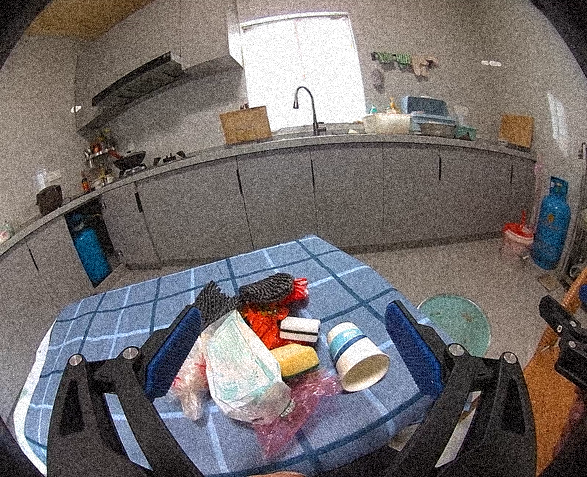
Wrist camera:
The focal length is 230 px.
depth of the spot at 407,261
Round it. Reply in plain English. Close to 1.3 m.
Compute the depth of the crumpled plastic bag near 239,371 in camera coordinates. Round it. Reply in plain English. It's about 0.2 m away.
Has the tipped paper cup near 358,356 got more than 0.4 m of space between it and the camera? no
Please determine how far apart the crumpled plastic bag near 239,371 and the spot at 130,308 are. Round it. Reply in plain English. Somewhere around 0.4 m.
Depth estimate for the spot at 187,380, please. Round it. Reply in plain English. Somewhere near 0.2 m.
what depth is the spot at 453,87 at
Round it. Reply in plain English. It's about 1.3 m away.
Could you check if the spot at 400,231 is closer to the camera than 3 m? yes
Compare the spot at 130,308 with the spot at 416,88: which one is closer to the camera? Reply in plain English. The spot at 130,308 is in front.
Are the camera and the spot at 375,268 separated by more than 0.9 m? yes
